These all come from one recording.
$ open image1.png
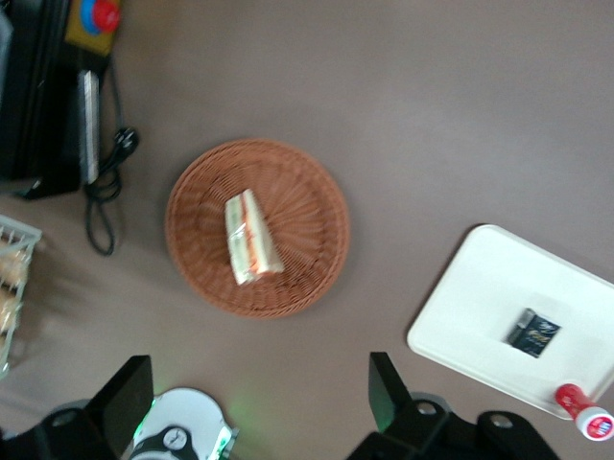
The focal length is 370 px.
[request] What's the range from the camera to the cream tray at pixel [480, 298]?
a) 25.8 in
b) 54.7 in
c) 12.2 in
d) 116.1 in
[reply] a)
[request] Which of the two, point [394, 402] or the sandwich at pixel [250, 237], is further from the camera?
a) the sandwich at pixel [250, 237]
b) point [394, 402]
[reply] a)
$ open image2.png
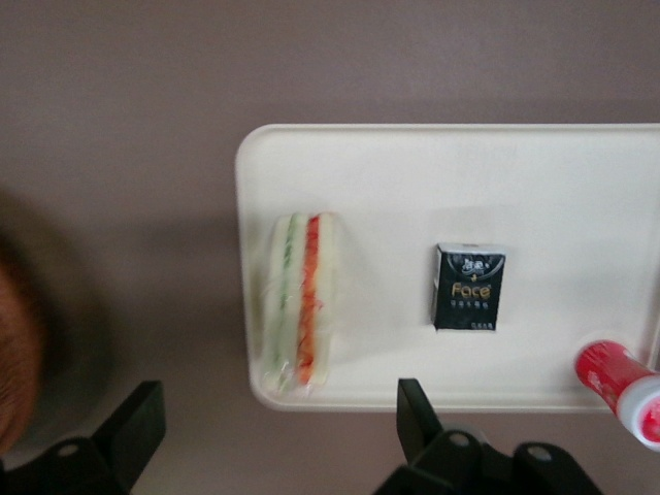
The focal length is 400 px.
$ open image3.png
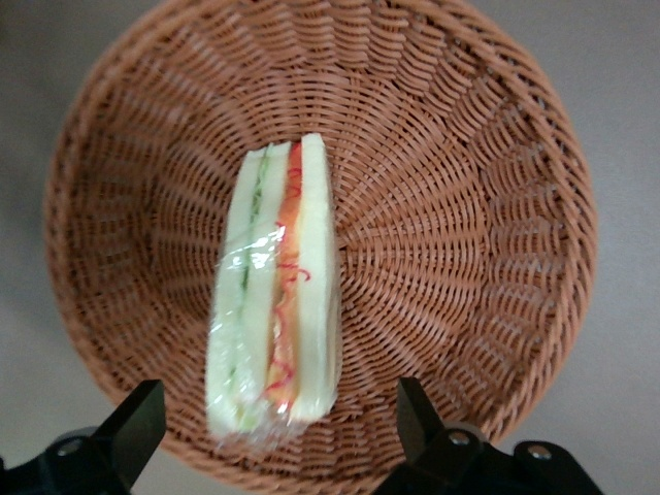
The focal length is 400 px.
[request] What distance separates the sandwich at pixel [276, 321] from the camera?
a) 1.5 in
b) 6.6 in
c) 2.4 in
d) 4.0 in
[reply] b)
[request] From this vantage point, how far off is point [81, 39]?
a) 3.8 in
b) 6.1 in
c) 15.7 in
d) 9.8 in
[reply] d)
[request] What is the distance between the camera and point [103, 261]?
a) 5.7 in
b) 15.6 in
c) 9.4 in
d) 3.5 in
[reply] c)
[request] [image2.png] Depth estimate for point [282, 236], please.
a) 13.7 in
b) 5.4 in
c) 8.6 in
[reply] a)
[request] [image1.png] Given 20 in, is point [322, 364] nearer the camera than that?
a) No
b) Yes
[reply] a)
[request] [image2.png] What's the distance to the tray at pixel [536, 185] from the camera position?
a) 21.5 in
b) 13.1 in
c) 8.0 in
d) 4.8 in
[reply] b)
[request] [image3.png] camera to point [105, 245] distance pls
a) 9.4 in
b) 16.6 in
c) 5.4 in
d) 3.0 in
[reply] a)
